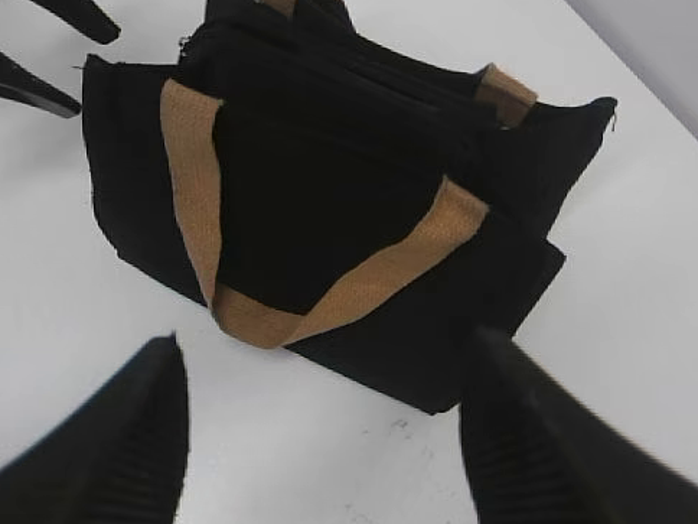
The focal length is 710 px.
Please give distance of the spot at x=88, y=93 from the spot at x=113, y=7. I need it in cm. 24.6 centimeters
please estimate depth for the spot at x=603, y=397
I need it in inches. 18.3 inches
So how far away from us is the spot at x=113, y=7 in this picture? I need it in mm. 520 millimeters
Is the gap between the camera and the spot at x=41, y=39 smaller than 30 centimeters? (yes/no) No
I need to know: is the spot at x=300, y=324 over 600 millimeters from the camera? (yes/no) No
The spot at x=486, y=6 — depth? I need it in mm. 555 millimeters
